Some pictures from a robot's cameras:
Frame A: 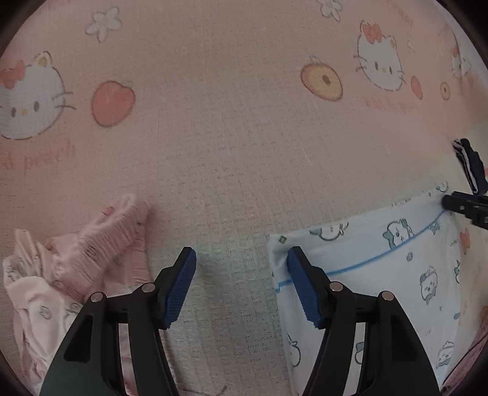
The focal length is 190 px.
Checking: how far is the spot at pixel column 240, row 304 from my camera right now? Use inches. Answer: 4.5 in
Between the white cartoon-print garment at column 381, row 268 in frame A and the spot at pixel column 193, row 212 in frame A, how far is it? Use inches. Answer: 6.3 in
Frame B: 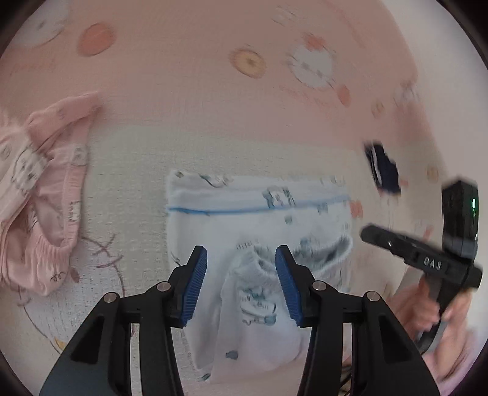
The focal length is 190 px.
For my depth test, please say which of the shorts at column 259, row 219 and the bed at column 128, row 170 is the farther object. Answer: the shorts
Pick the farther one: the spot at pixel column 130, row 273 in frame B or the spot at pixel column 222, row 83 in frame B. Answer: the spot at pixel column 222, row 83 in frame B
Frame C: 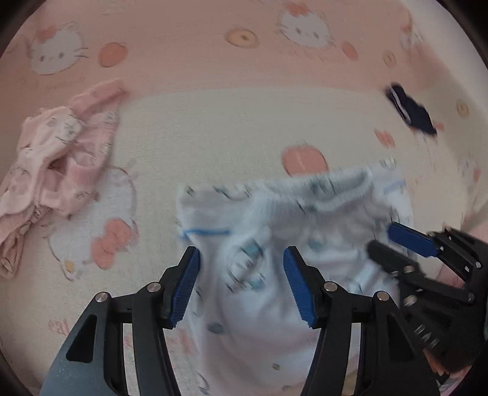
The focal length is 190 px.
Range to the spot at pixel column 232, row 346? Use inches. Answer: 4.0 in
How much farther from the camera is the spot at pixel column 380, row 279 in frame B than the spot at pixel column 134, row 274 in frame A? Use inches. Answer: 6.7 in
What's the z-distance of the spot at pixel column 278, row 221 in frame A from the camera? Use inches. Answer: 5.2 in
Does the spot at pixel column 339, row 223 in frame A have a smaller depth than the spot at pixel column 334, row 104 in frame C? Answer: yes
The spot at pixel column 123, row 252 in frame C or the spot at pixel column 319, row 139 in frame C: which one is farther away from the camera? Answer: the spot at pixel column 319, row 139 in frame C
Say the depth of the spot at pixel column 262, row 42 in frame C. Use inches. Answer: 10.6 in
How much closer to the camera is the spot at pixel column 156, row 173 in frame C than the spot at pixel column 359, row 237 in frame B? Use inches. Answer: 5.0 in
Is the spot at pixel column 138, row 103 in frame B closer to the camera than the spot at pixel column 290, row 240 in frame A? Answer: no
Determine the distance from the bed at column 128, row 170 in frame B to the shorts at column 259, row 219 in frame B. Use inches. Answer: 5.5 in
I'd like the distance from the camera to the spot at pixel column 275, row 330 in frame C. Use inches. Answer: 4.3 in
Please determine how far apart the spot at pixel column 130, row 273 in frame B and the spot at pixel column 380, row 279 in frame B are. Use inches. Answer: 16.6 in
